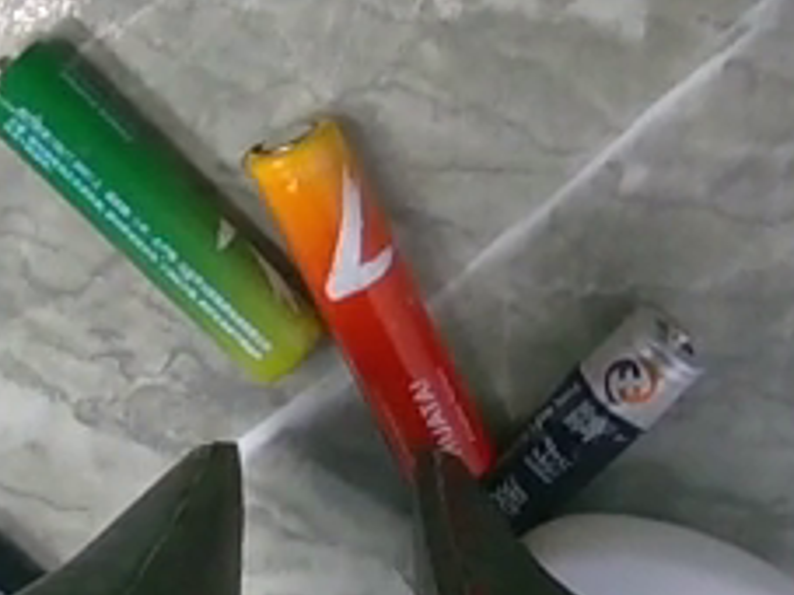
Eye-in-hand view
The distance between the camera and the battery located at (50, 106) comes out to 13.9 centimeters.
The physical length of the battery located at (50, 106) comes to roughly 4.4 centimeters.
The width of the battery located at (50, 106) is 1.2 centimeters.
